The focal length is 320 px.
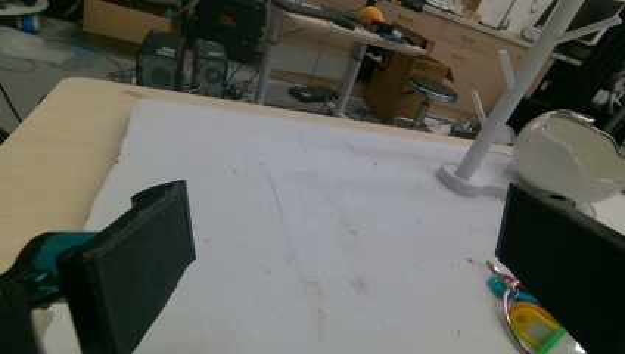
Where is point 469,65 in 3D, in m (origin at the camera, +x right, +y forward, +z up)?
(1.330, 2.701, 0.945)

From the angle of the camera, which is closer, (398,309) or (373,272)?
(398,309)

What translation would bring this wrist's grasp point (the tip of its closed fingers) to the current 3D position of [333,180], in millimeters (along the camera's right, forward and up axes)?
(13, 227, 3)

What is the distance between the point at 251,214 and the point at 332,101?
2.195 meters

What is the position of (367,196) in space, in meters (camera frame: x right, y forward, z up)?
(0.057, 0.334, -0.021)

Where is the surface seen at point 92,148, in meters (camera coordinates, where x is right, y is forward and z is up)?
(-0.209, 0.301, 0.027)

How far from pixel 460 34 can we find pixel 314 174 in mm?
2743

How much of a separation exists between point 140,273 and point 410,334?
0.647 feet

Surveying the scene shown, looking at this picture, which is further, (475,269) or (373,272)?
(475,269)

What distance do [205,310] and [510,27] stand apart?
348.3 centimetres

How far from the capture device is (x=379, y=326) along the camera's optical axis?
209 mm

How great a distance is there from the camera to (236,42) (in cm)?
237.2

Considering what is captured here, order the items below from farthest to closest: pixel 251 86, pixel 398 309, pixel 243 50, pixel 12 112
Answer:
pixel 243 50 > pixel 251 86 > pixel 12 112 > pixel 398 309

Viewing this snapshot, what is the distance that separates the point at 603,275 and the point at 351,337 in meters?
0.159

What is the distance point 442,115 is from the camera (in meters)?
2.903

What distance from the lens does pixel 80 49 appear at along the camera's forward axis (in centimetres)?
209.8

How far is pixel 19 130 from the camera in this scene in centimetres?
29.4

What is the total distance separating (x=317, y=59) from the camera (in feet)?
7.839

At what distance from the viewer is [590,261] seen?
6.6 centimetres

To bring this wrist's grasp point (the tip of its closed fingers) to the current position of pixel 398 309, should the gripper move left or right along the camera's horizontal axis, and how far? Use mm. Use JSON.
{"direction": "right", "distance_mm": 51}

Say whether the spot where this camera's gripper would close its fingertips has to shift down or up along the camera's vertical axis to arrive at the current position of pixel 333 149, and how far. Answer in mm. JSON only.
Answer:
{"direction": "up", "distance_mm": 42}

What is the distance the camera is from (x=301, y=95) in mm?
2317

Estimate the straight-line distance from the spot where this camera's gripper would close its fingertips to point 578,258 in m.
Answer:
0.066

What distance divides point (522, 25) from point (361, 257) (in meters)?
3.444

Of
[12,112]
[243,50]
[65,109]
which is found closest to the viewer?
[65,109]

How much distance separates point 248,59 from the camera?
2.451 meters
